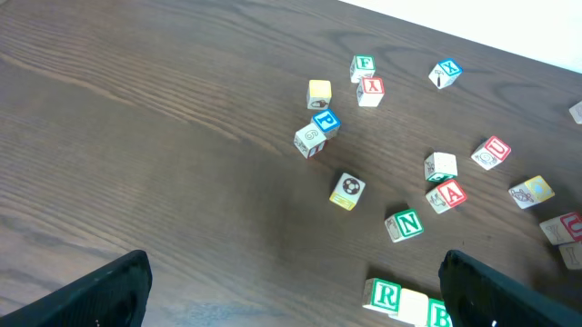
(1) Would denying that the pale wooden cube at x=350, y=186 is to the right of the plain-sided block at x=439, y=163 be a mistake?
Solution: no
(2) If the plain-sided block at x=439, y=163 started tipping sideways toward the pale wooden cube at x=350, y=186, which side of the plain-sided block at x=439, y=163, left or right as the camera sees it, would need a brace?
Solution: left
